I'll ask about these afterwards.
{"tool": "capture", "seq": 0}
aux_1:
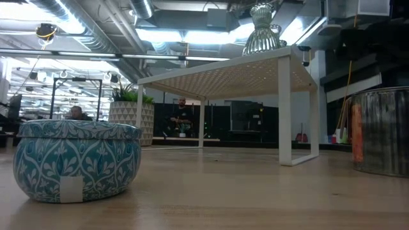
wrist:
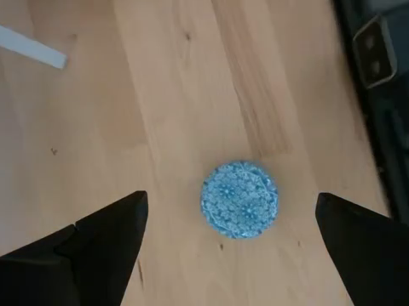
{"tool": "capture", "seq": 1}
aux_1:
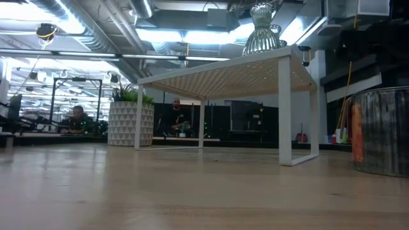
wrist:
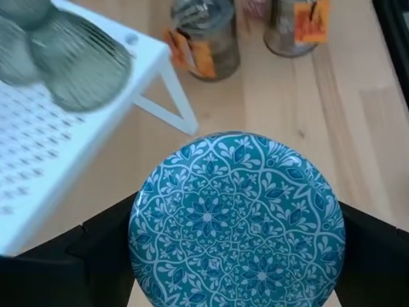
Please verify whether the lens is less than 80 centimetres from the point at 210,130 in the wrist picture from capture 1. yes
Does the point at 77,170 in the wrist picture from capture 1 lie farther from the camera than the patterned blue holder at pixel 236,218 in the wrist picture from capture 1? yes
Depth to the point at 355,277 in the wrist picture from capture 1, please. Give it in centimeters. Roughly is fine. 8 centimetres
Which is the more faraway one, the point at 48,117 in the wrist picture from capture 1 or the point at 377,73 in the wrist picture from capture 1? the point at 377,73 in the wrist picture from capture 1
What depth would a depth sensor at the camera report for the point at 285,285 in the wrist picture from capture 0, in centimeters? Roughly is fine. 25 centimetres
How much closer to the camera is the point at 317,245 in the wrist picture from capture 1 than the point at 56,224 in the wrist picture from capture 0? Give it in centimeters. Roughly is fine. 22 centimetres
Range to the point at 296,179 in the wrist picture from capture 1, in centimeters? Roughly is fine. 7 centimetres
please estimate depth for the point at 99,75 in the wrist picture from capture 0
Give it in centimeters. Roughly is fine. 28 centimetres
